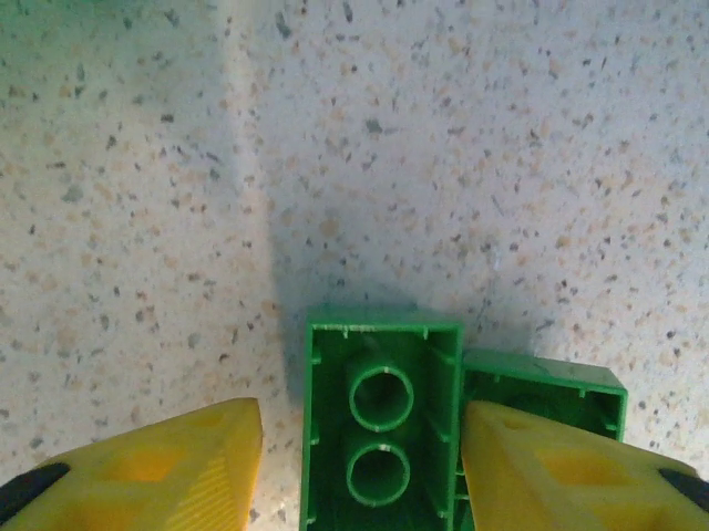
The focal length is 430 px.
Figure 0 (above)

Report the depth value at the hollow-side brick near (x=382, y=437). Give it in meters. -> 0.090m
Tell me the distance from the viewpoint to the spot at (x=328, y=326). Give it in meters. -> 0.083m
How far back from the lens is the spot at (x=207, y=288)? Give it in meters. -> 0.103m
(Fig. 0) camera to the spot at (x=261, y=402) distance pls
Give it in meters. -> 0.106m
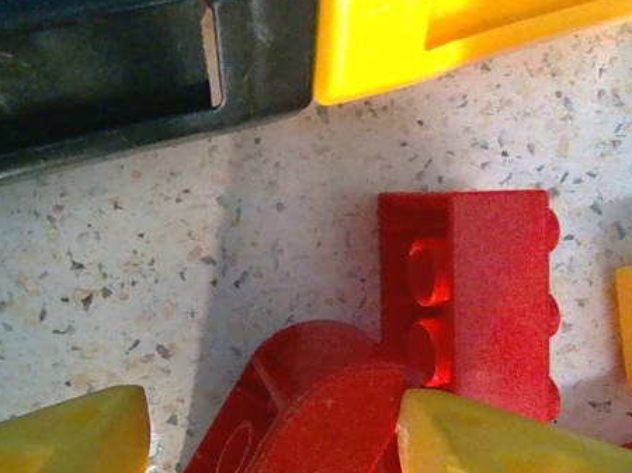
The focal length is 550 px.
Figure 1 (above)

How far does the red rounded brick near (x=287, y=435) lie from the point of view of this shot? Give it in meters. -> 0.088m
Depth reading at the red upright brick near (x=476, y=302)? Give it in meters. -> 0.097m
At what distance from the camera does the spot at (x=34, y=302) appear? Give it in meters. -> 0.106m
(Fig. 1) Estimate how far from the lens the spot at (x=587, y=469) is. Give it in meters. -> 0.069m
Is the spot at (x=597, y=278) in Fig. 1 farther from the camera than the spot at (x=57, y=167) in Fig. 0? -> yes
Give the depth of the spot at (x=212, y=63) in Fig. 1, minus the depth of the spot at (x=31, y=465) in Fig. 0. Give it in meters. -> -0.025m
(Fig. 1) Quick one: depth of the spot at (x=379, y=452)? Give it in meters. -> 0.093m
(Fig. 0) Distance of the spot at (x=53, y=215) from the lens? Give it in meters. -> 0.098m
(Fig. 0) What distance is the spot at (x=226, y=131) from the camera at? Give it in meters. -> 0.102m
